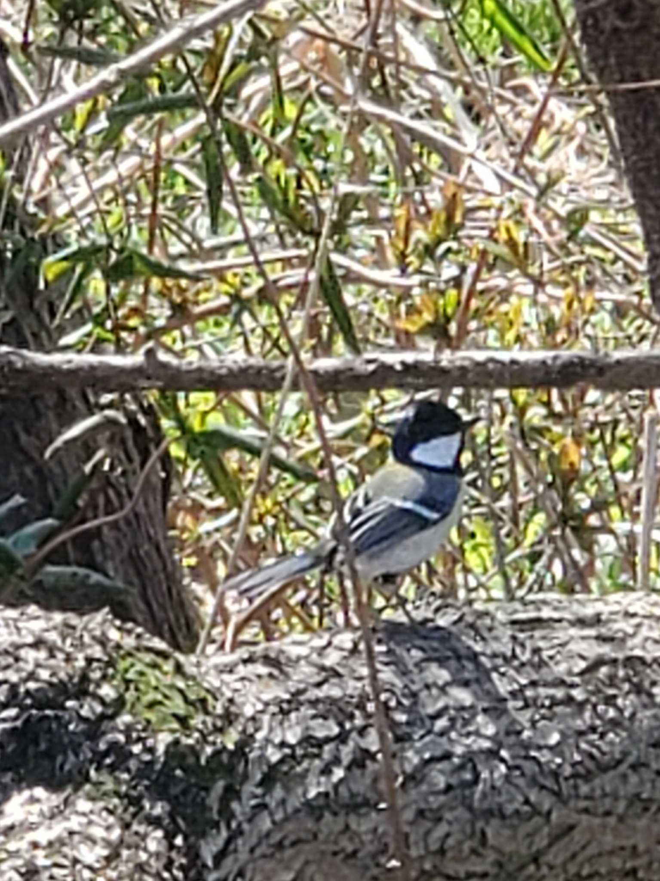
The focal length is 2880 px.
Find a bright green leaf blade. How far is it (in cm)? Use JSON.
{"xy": [253, 449], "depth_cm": 140.5}
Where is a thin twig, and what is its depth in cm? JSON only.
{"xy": [99, 520], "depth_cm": 134.7}
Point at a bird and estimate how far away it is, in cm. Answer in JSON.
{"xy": [386, 510], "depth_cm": 144.7}
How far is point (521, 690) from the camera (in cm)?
114.4
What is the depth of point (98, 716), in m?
1.09
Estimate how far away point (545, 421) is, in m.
1.72
